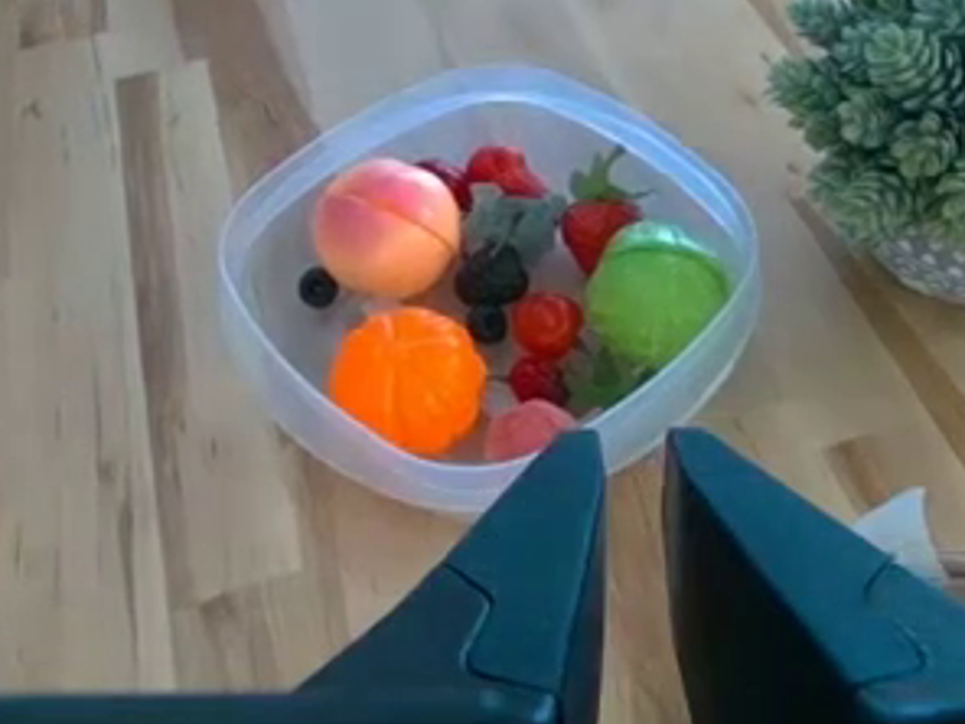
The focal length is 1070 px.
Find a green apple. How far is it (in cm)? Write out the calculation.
Location: (660, 288)
Edge pixels: (603, 339), (699, 242)
Apparent span = √((699 - 603)² + (339 - 242)²) = 136 px
Real span ≈ 4.9 cm
Depth = focal length × real span / apparent span = 1070 × 4.9 / 136 = 38.6 cm
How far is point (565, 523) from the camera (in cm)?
8.2
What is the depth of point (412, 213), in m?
0.407
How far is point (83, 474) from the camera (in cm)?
38.4
